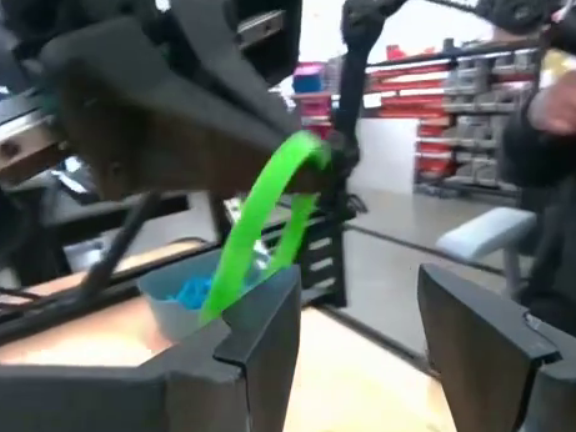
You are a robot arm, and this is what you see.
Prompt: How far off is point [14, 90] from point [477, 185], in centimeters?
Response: 357.0 cm

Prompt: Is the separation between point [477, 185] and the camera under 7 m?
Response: Yes

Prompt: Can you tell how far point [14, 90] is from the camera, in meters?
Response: 0.151 m

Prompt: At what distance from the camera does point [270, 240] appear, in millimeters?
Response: 715 mm

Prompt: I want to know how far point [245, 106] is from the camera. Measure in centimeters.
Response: 12.9 cm

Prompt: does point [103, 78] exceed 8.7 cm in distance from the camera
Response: Yes

